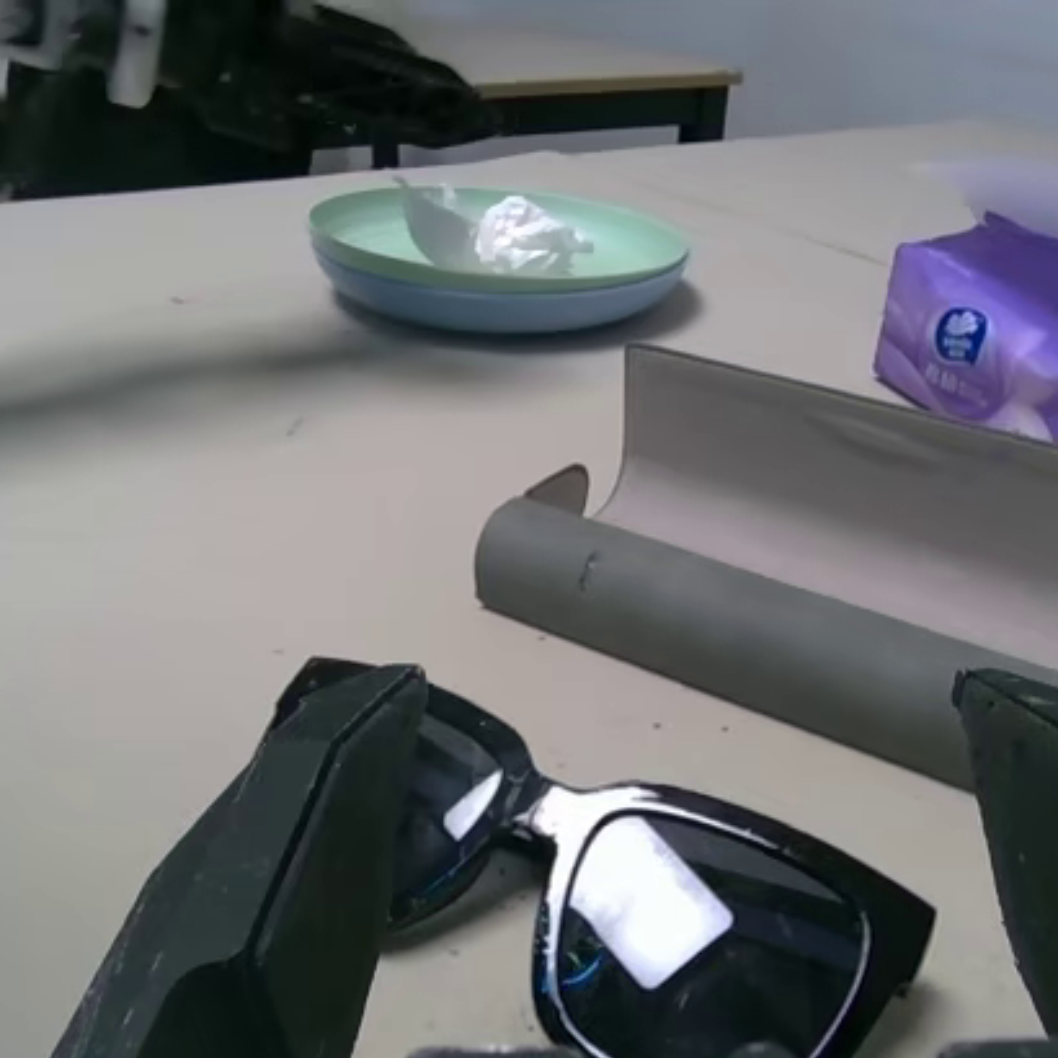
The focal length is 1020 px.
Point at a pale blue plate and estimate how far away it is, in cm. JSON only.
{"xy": [411, 303], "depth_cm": 44.8}
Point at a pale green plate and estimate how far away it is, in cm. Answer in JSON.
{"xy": [636, 238], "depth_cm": 54.3}
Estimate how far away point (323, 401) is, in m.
0.39
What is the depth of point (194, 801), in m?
0.21
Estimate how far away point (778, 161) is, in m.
0.88
